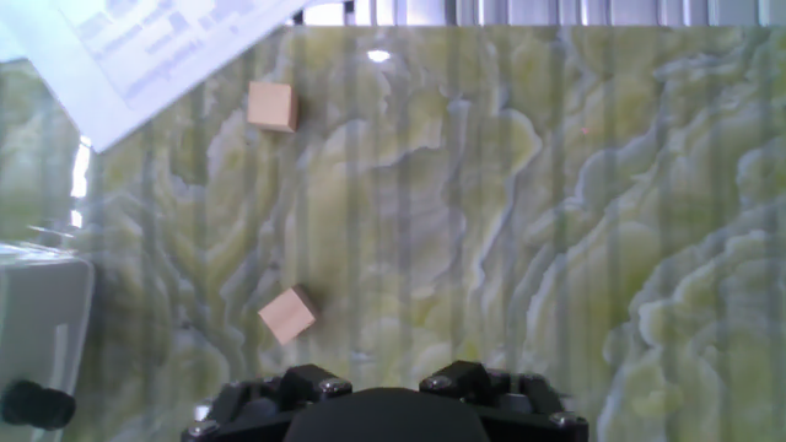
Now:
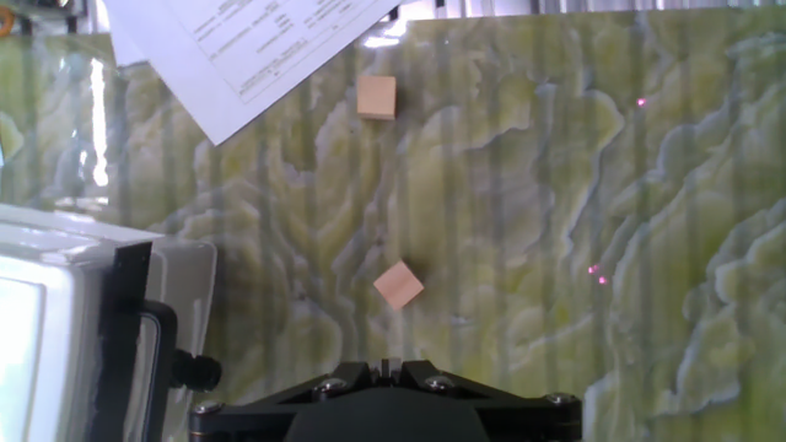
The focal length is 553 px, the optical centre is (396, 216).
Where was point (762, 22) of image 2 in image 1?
[692, 43]
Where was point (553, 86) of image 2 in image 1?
[466, 103]
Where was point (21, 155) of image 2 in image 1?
out of view
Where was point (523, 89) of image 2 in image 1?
[435, 105]
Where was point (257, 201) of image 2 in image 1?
[140, 217]
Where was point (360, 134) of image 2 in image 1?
[257, 146]
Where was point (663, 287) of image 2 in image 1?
[581, 325]
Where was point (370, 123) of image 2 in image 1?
[269, 135]
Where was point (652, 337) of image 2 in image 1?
[569, 379]
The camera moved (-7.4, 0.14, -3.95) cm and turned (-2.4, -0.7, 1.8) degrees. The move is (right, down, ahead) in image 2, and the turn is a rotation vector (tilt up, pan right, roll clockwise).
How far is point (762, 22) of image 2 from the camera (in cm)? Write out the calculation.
Same point in image 1: (692, 43)
Lens distortion: small
Without the rotation = (692, 43) rotated by (2.4, 0.7, -1.8) degrees = (699, 6)
Parallax in x = 699 - 762 = -63 px
Pixels from centre = 699 - 396 = 303 px
Depth = (focal length * move right - pixels from centre * move ahead) / parallax = (553 * (-7.4) - 303 * (-3.95)) / (-63) = (-4092.2 - (-1196.85)) / (-63) = -2895.35 / (-63) = 46.0 cm
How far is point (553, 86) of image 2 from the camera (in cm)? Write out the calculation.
Same point in image 1: (466, 103)
Lens distortion: small
Without the rotation = (466, 103) rotated by (2.4, 0.7, -1.8) degrees = (470, 76)
Parallax in x = 470 - 553 = -83 px
Pixels from centre = 470 - 396 = 74 px
Depth = (focal length * move right - pixels from centre * move ahead) / parallax = (553 * (-7.4) - 74 * (-3.95)) / (-83) = (-4092.2 - (-292.3)) / (-83) = -3799.9 / (-83) = 45.8 cm
